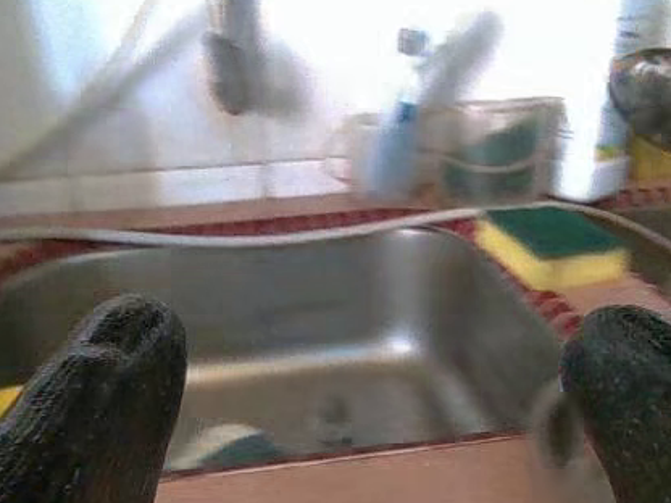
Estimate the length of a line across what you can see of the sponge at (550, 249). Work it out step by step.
Real size ~ 10.0 cm
Edges: (484, 249), (626, 249)
Apparent size = 626 - 484 = 142 px
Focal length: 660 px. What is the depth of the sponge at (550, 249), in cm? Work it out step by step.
Distance from the camera = focal length * real size / apparent size = 660 * 10.0 / 142 = 46.5 cm
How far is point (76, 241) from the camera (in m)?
0.567
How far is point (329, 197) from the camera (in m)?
0.644
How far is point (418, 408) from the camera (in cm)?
57.6
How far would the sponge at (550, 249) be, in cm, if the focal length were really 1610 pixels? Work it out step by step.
Distance from the camera = focal length * real size / apparent size = 1610 * 10.0 / 142 = 113.4 cm
